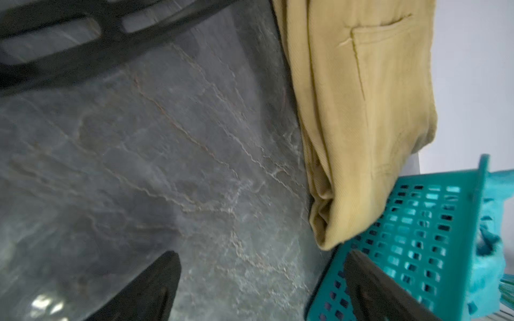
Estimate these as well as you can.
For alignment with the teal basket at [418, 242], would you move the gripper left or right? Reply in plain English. With respect to the fingers, the teal basket at [418, 242] is located on the right.
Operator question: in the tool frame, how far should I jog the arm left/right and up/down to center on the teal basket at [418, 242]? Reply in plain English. Aligning the claw with the teal basket at [418, 242] in the gripper's own frame takes 146mm right and 50mm down.
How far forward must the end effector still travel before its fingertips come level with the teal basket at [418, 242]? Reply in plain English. Moving straight along its axis, the tool tip reaches the level of the teal basket at [418, 242] after 51mm.
